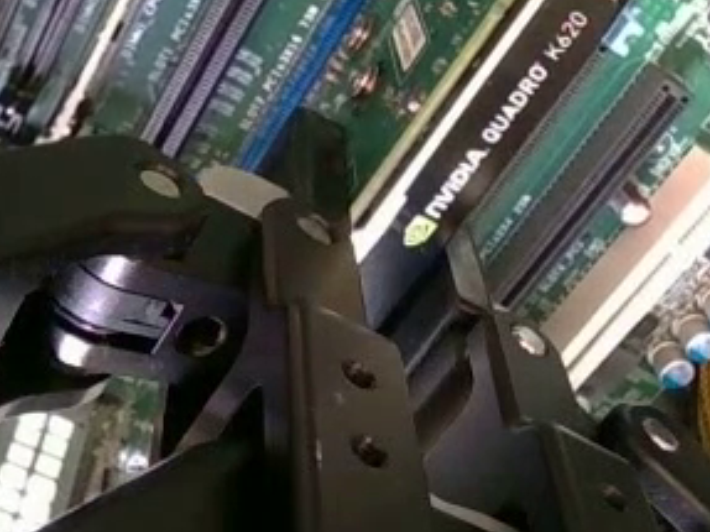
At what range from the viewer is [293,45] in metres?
0.19

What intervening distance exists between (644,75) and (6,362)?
0.14 metres

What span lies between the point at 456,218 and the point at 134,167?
0.04m

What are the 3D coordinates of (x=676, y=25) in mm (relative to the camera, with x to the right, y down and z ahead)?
(63, -47, 191)

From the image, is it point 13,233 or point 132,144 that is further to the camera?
point 132,144

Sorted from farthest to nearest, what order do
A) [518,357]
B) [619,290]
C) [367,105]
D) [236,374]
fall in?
1. [619,290]
2. [367,105]
3. [518,357]
4. [236,374]

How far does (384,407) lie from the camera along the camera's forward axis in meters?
0.09

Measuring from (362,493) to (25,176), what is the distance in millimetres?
47

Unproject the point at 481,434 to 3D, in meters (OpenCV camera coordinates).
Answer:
(0.014, 0.019, 0.113)

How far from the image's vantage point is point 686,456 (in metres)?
0.12

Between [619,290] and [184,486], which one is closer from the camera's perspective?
[184,486]

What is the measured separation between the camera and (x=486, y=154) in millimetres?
123

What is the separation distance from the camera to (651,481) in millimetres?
114

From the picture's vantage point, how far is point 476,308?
5.16 inches

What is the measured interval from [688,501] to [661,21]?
0.11 metres

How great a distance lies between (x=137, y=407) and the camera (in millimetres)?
228

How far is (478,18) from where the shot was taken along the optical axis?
0.12 meters

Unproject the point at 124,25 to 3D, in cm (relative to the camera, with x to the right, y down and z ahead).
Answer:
(-4.4, -4.6, 18.4)

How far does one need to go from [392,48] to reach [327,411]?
77 millimetres

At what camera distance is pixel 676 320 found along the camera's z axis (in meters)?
0.23

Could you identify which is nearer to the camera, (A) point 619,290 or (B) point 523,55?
(B) point 523,55

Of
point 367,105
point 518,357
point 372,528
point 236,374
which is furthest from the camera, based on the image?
point 367,105

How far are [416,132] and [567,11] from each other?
0.02m
